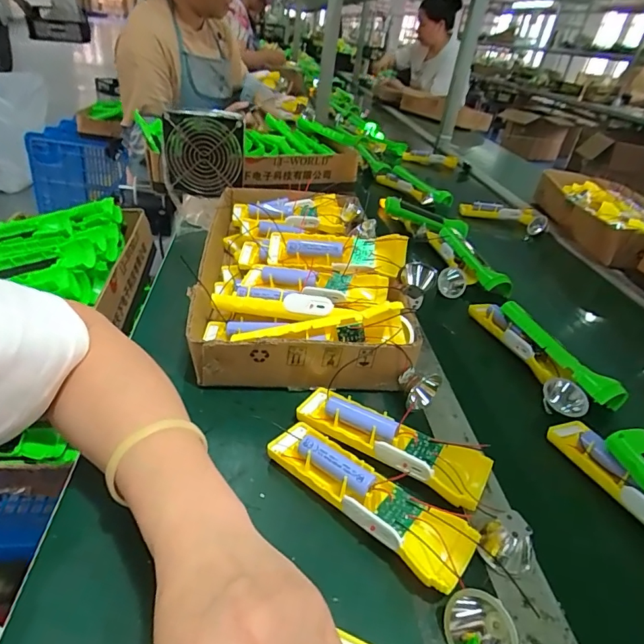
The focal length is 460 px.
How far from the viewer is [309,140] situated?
101.1cm

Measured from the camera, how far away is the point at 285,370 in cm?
42.7

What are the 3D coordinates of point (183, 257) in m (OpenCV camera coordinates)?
(-0.207, -0.096, 0.685)

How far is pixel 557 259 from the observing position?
957mm

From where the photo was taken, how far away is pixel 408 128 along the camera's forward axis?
205.1 cm

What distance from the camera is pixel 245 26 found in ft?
7.059

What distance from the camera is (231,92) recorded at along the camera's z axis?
4.213ft

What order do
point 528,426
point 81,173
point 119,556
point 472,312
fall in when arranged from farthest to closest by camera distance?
point 81,173
point 472,312
point 528,426
point 119,556

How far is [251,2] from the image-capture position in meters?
2.341

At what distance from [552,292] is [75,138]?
1.726m

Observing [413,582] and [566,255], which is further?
[566,255]

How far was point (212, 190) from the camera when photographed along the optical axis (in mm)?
731

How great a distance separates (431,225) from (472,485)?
56.9 centimetres

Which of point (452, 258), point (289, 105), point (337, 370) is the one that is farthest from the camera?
point (289, 105)

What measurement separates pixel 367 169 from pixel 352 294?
29.09 inches

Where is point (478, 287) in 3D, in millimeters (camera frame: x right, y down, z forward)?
(240, -53, 705)

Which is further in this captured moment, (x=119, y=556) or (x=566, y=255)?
(x=566, y=255)

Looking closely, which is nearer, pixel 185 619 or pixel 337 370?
pixel 185 619

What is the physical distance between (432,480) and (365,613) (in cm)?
10.3

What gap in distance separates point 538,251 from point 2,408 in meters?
0.979

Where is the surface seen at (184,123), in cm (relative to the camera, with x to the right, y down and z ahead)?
(-20.7, -30.0, 69.0)

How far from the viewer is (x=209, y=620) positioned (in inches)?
7.25

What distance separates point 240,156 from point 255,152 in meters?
0.196
